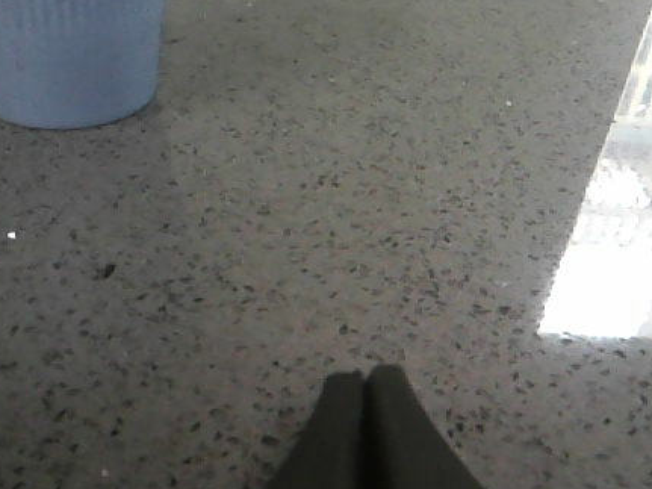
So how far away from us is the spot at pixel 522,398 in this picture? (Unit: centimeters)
16.7 cm, roughly.
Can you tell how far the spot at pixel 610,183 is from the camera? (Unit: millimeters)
Estimated at 241 mm.
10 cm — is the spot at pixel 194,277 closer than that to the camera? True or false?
false
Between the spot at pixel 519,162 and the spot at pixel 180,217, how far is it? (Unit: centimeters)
11.4 cm or so.
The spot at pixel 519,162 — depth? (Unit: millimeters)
I'd say 246 mm.
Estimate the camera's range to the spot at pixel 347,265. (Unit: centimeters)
Depth: 19.8 cm.
